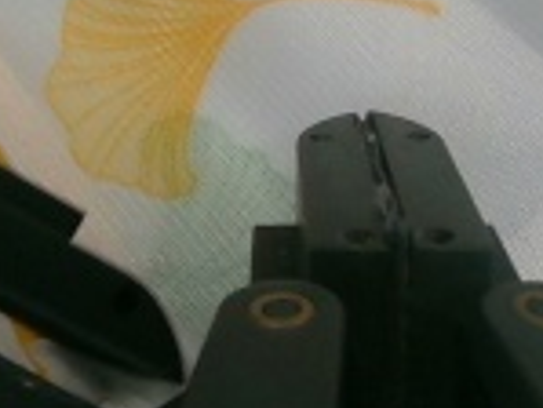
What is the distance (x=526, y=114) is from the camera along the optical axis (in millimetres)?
108

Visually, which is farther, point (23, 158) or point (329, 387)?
point (23, 158)

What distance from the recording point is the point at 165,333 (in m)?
0.091

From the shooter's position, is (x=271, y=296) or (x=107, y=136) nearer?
(x=271, y=296)

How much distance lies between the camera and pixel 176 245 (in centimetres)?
11.5

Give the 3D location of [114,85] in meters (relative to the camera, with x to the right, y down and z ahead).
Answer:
(-0.024, -0.018, 0.122)

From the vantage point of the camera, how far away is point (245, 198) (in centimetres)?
11.4

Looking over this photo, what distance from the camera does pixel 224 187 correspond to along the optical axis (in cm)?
11.5

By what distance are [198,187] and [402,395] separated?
5.8 centimetres

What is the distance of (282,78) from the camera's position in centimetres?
11.7

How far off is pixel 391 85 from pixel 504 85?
0.016 m

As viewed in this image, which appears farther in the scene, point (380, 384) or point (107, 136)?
point (107, 136)

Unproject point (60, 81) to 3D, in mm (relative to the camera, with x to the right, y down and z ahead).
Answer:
(-33, -19, 124)

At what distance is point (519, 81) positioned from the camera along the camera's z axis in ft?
0.360

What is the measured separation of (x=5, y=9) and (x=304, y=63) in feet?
0.169

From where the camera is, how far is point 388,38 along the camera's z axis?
115mm

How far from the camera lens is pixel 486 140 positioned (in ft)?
0.357

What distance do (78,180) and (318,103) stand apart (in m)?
0.038

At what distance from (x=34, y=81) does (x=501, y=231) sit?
0.074 m

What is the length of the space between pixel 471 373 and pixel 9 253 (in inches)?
1.93

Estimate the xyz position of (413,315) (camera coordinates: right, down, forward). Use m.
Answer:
(0.011, 0.009, 0.062)
